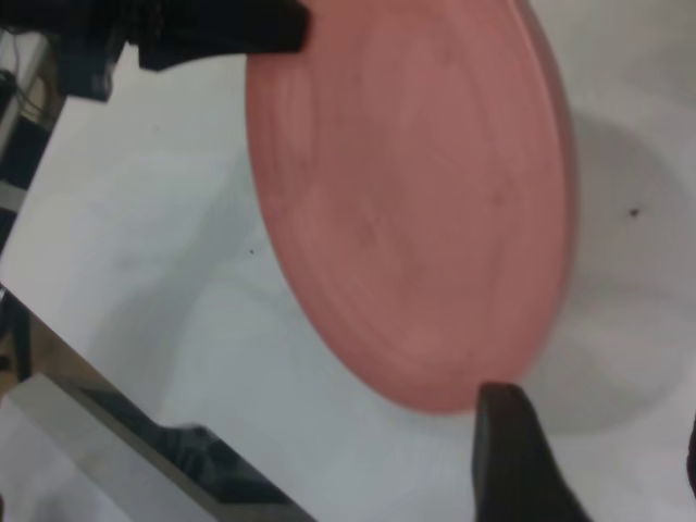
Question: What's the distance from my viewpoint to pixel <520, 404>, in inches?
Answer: Around 4.5 in

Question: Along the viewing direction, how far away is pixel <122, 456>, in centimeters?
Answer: Around 122.9 cm

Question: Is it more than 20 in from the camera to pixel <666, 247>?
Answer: No

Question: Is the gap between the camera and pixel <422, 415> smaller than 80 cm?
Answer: Yes

